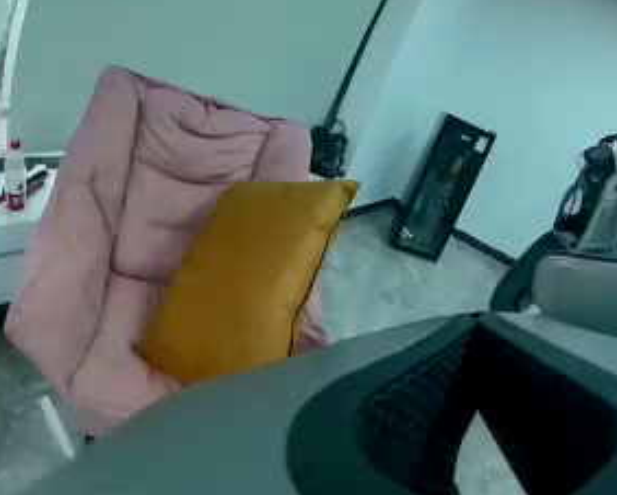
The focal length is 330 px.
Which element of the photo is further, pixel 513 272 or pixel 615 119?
pixel 615 119

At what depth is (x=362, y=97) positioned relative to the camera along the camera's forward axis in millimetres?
1936

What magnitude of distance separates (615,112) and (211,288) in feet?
8.816

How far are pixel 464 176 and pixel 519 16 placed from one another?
144.5cm

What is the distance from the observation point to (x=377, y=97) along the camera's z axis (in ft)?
6.149

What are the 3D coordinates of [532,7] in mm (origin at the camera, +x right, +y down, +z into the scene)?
(1582, -1847, 1684)

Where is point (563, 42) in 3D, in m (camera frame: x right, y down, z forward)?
(1.795, -1.515, 1.626)

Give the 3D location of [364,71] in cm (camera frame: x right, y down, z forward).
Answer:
(27.9, -107.9, 187.9)

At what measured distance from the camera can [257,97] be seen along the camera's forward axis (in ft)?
5.270

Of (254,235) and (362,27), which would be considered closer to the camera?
(254,235)

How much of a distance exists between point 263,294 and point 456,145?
5.710 ft

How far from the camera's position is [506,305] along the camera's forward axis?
1.198 meters

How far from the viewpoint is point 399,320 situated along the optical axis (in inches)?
68.02

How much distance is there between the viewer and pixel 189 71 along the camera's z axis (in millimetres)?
1284

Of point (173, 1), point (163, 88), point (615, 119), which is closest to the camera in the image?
point (163, 88)

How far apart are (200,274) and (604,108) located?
266.4 centimetres

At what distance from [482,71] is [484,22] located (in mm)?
422

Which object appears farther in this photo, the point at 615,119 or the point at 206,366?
the point at 615,119

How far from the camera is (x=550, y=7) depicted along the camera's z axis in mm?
1597

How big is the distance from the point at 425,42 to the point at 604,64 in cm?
143.6

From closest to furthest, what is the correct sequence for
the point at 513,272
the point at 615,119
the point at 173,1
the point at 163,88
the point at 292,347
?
the point at 292,347
the point at 163,88
the point at 173,1
the point at 513,272
the point at 615,119

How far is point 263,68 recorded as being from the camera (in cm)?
151.3

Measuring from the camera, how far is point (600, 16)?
53.96 inches
